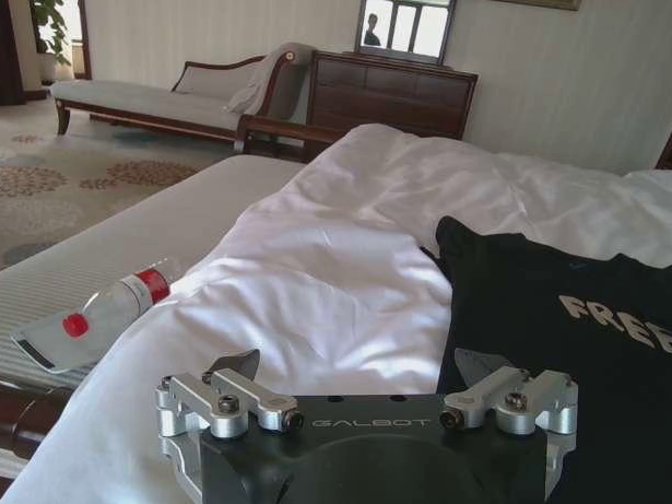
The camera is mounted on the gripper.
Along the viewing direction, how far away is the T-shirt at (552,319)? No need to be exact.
50 centimetres.
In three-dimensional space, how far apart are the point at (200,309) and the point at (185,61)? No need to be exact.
386 centimetres.
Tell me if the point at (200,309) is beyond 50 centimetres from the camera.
No.
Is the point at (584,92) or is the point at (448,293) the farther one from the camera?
The point at (584,92).
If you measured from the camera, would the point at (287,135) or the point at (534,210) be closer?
The point at (534,210).
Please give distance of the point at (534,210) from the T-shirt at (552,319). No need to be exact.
50 centimetres.
